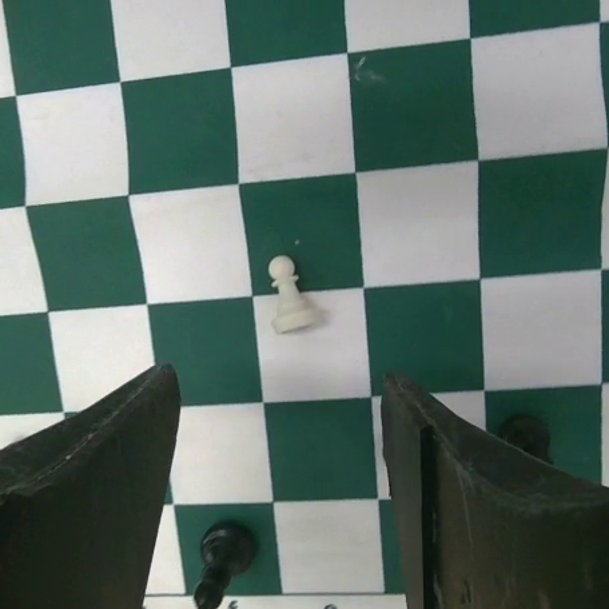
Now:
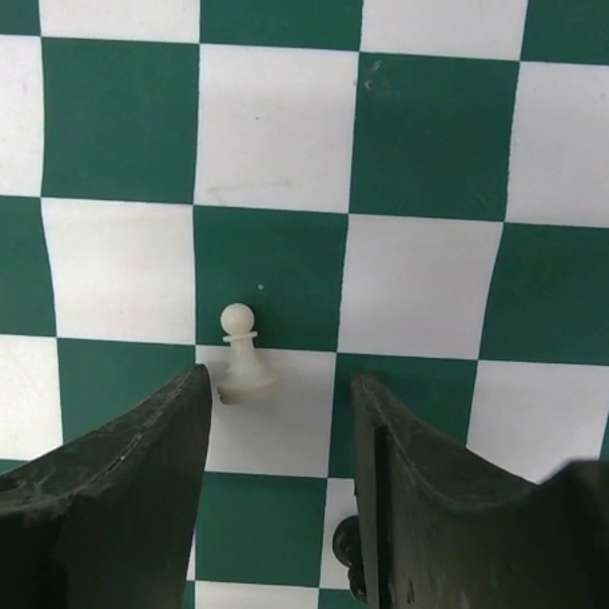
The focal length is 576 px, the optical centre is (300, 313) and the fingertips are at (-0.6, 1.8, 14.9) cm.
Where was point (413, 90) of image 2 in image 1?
[392, 74]
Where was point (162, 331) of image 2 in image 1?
[226, 288]
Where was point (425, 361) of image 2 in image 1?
[436, 286]
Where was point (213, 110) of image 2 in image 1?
[245, 112]
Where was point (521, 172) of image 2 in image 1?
[485, 121]
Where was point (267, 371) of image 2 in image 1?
[312, 307]
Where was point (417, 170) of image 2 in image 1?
[403, 132]
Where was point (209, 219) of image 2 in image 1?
[251, 193]
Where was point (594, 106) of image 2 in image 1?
[535, 62]
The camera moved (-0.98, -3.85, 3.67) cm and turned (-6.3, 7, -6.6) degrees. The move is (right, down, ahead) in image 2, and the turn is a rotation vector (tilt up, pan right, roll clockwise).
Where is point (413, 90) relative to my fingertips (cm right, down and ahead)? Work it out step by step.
Same point in image 1: (392, 74)
Lens distortion: small
Without the rotation = (392, 74) rotated by (6.3, -7, 6.6) degrees = (355, 9)
Disparity in y = 9 - 90 = -81 px
Pixels from centre = 9 - 313 = -304 px
Depth = (focal length * move down - pixels from centre * move ahead) / disparity = (576 * (-3.85) - (-304) * 3.67) / (-81) = (-2217.6 - (-1115.68)) / (-81) = -1101.92 / (-81) = 13.6 cm
Right of the camera = (x - centre x) * depth / focal length = (413 - 300) * 13.6 / 576 = 2.7 cm
Down from the camera = (y - centre y) * depth / focal length = (90 - 313) * 13.6 / 576 = -5.3 cm
From the fingertips = (right, down, depth) - fingertips = (2.7, -5.3, 13.6) - (-0.6, 1.8, 14.9) = (3.3, -7.1, -1.3) cm
If I closed now, would that point be between the fingertips? no
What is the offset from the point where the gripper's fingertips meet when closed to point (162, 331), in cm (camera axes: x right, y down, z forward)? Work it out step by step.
Same point in image 1: (226, 288)
Lens distortion: small
Without the rotation = (226, 288) rotated by (6.3, -7, 6.6) degrees = (159, 210)
Disparity in y = 210 - 331 = -121 px
Pixels from centre = 210 - 313 = -103 px
Depth = (focal length * move down - pixels from centre * move ahead) / disparity = (576 * (-3.85) - (-103) * 3.67) / (-121) = (-2217.6 - (-378.01)) / (-121) = -1839.59 / (-121) = 15.2 cm
Right of the camera = (x - centre x) * depth / focal length = (162 - 300) * 15.2 / 576 = -3.6 cm
Down from the camera = (y - centre y) * depth / focal length = (331 - 313) * 15.2 / 576 = 0.5 cm
From the fingertips = (right, down, depth) - fingertips = (-3.6, 0.5, 15.2) - (-0.6, 1.8, 14.9) = (-3.0, -1.3, 0.3) cm
If I closed now, would that point be between the fingertips? maybe
